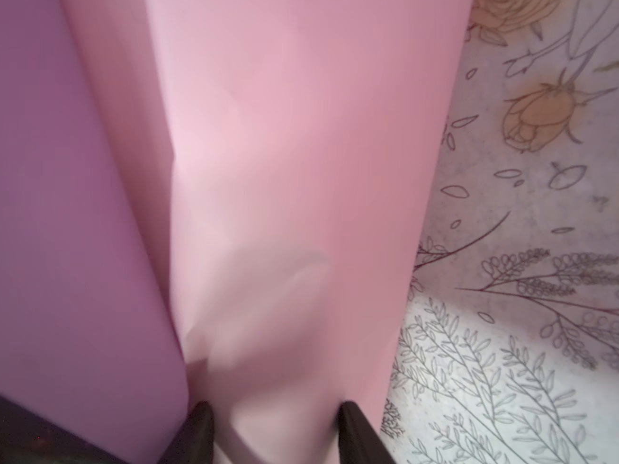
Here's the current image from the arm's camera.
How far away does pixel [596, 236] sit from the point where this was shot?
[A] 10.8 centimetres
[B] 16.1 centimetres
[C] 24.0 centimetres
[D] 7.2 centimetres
[A]
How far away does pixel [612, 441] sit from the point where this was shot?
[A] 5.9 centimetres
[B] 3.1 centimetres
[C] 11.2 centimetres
[C]
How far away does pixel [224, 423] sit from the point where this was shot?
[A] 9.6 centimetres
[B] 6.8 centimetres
[A]
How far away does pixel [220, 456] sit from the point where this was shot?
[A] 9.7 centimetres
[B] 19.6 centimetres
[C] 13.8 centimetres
[A]
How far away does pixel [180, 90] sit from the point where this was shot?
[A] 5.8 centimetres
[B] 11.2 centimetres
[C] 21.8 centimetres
[A]
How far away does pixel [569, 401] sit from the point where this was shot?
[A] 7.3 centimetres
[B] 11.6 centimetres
[B]
